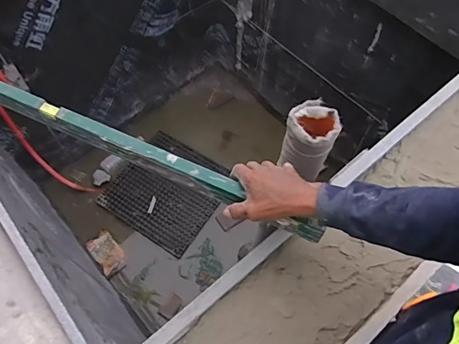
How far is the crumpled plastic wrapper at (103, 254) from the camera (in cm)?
186.3
